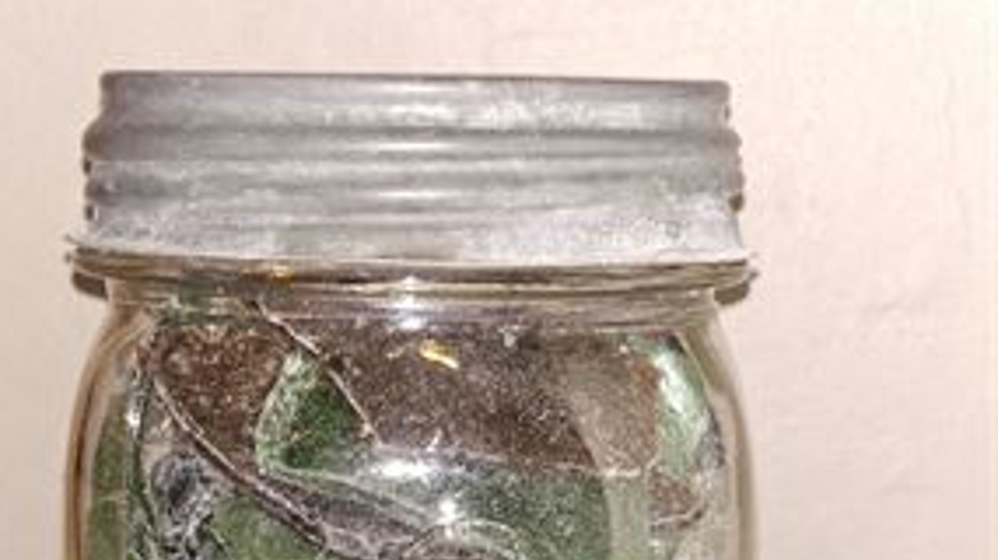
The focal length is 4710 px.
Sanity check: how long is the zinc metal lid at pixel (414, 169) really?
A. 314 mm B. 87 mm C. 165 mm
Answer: B
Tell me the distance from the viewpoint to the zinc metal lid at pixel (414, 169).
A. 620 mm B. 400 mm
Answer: A
